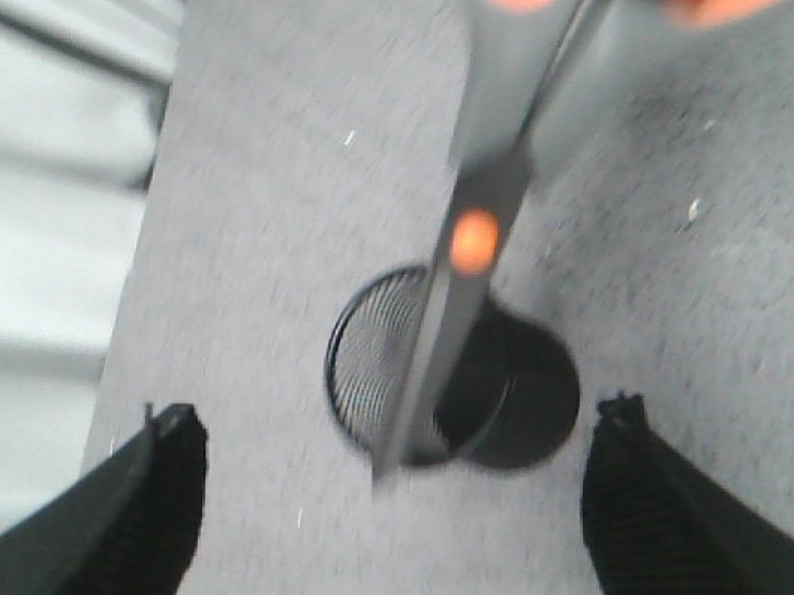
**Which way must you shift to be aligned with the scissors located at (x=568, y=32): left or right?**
Right

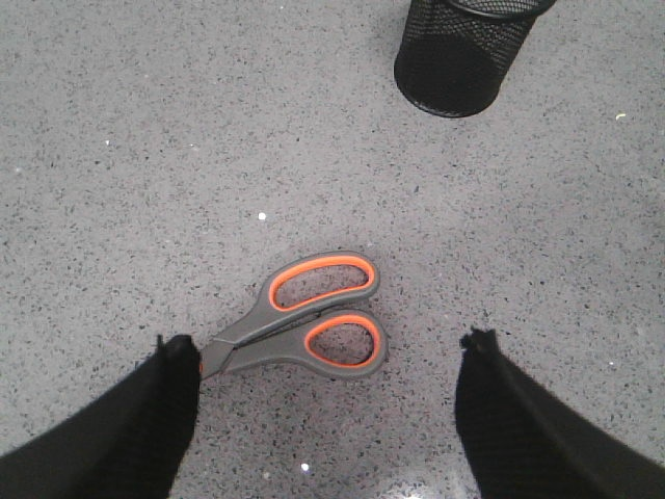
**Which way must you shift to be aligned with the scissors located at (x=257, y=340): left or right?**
Left

